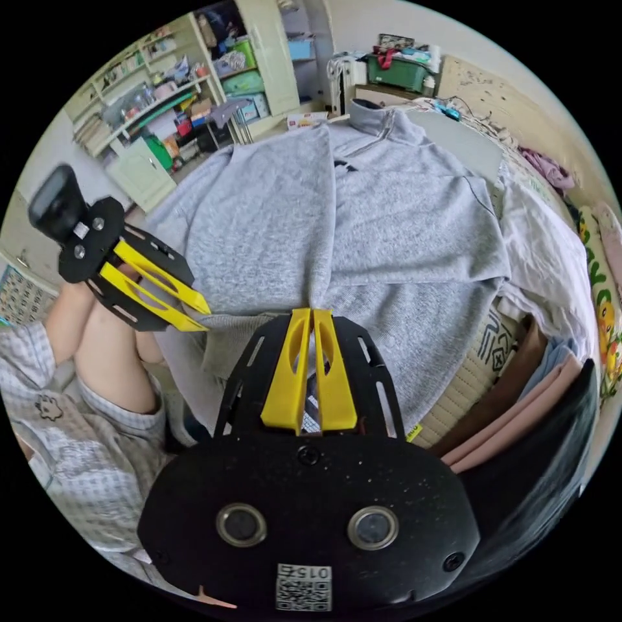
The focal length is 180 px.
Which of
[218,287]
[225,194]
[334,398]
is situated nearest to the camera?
[334,398]

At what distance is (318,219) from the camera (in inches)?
8.74

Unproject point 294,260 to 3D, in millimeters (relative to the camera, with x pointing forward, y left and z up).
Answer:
(204, 19, 62)

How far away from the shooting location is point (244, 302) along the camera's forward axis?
0.19 m

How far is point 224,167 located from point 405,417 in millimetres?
611

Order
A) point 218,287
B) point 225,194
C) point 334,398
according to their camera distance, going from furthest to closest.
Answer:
point 225,194
point 218,287
point 334,398

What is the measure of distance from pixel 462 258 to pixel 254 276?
274mm

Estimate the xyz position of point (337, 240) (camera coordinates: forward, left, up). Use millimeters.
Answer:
(226, -35, 97)

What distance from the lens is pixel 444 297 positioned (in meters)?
0.20

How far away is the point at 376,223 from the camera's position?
0.752 ft

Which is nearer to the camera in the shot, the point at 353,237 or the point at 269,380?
the point at 269,380

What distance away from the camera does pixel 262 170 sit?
296 mm

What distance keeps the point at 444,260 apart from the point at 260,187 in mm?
315

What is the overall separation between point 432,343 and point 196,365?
0.29 metres

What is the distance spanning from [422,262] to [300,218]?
0.17 meters

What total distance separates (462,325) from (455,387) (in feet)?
0.26

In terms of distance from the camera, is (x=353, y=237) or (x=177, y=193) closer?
(x=353, y=237)

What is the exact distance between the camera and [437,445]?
0.523 feet

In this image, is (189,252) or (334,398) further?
(189,252)

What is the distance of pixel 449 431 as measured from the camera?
0.16 m

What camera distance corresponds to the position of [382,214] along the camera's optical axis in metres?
0.24

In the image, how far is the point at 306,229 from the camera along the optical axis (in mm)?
220

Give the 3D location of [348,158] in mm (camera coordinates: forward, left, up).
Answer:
(292, -77, 325)
